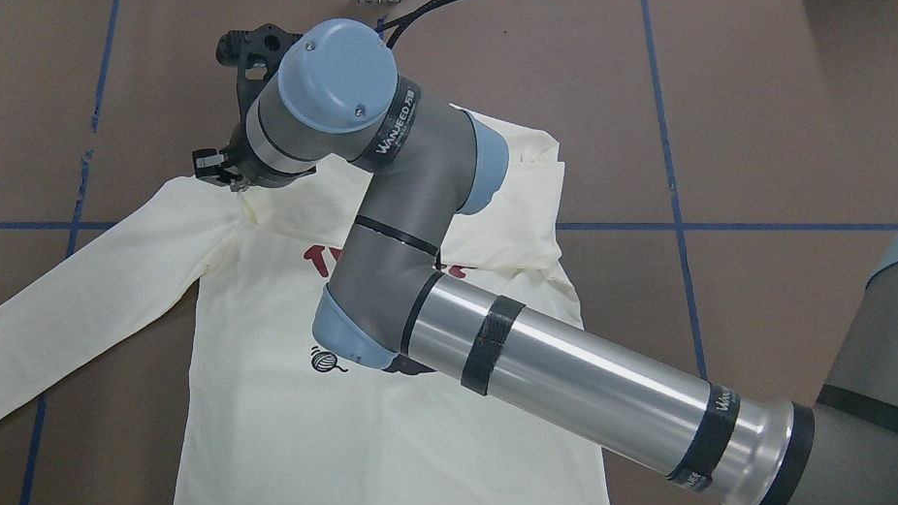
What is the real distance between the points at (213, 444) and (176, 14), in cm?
65.6
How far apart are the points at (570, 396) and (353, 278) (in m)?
0.189
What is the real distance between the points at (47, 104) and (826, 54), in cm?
114.5
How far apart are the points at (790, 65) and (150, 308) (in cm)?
97.0
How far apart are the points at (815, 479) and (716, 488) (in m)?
0.060
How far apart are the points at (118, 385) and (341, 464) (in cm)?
29.0
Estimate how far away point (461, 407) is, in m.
0.812
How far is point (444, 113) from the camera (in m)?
0.525
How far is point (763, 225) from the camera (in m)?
0.905
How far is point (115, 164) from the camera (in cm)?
93.0
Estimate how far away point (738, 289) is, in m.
0.871
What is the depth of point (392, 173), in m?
0.530
